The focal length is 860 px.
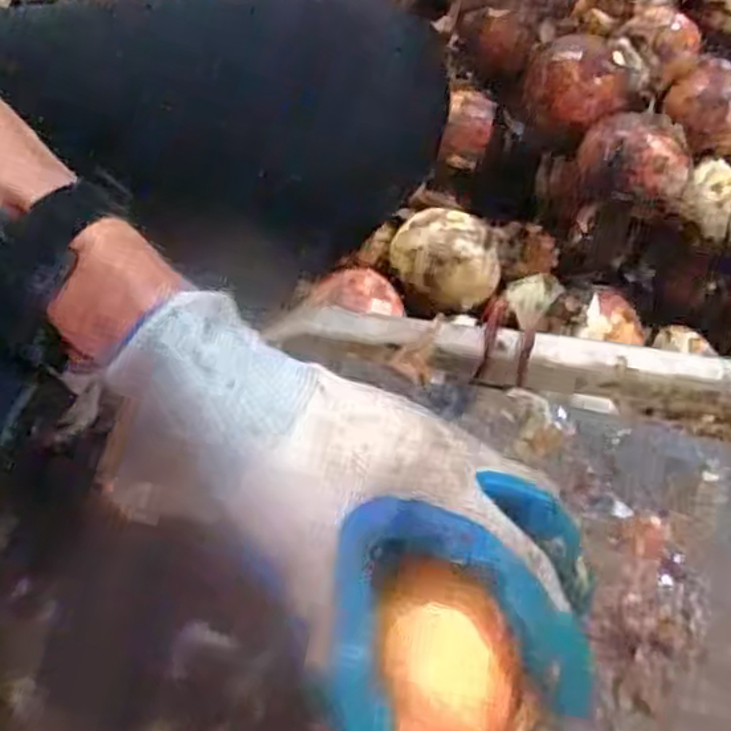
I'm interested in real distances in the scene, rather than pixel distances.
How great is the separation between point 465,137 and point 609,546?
0.415 metres

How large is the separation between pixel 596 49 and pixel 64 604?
593 millimetres

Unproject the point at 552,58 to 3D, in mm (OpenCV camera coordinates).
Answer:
(157, -257, 677)

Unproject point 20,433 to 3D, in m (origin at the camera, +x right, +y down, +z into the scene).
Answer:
(-0.256, 0.043, 0.673)

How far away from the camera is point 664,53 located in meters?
0.678

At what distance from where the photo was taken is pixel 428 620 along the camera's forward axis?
0.312m

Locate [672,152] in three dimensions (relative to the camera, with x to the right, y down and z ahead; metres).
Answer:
(0.236, -0.165, 0.635)

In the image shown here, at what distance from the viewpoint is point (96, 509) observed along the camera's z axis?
2.232 ft

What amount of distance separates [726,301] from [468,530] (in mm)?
483

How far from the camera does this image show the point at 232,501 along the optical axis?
293 mm

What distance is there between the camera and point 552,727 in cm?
38.7

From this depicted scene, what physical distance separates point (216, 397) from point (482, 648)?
120 millimetres

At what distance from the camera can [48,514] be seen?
0.680 meters

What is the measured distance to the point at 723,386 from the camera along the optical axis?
0.465 meters

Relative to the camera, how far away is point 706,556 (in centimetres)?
41.6

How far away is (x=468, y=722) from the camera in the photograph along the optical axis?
1.021 ft
